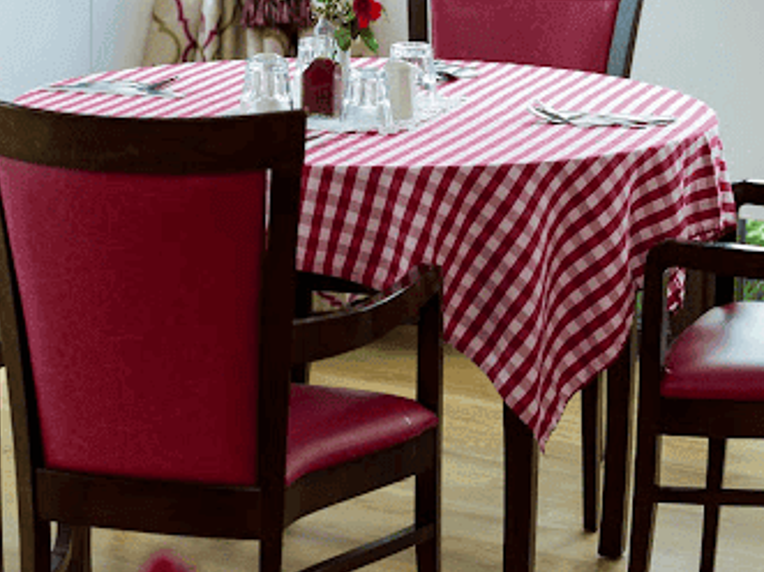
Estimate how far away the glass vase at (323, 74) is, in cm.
361.9
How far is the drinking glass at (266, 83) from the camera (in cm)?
358.4
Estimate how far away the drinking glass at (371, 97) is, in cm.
360.5
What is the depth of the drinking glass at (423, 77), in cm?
376.0
